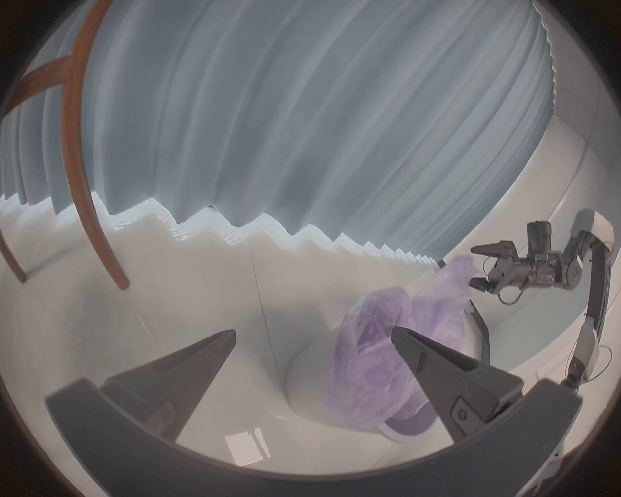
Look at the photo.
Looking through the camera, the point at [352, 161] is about 0.534m away.
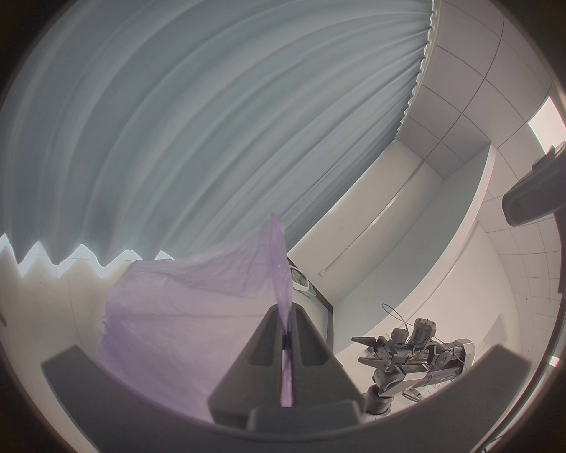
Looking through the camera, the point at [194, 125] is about 0.374m away.
